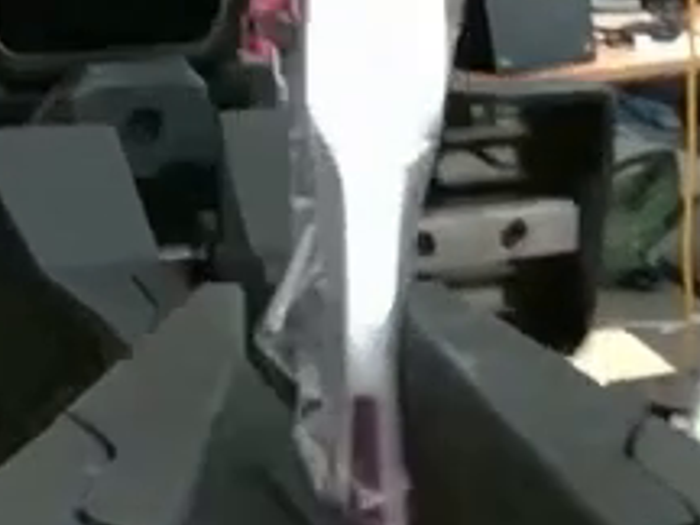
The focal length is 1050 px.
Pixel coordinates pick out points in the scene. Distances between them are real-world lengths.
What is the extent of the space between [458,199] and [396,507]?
10.4 cm

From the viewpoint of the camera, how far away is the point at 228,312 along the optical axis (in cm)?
9.6

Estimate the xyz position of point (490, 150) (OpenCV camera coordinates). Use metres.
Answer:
(0.026, -0.021, 0.201)

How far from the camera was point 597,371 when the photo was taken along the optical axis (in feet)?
2.162

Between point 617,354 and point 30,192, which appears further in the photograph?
point 617,354

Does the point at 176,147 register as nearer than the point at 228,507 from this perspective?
No

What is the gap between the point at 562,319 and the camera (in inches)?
8.53

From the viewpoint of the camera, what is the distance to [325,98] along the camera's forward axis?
4.18 inches

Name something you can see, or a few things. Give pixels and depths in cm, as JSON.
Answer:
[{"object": "wrapped handle", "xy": [348, 286], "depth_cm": 10.4}]

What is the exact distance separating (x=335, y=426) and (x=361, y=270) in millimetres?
15

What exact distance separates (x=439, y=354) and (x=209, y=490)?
27mm

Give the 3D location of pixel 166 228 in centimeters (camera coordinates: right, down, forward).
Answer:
(-3.1, -0.6, 17.4)

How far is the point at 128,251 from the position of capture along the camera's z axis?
143mm

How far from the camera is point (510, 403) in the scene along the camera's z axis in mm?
80

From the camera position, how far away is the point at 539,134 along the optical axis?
0.202 m

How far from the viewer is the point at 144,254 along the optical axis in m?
0.144

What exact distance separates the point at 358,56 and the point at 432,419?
37mm

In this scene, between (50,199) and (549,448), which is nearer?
(549,448)
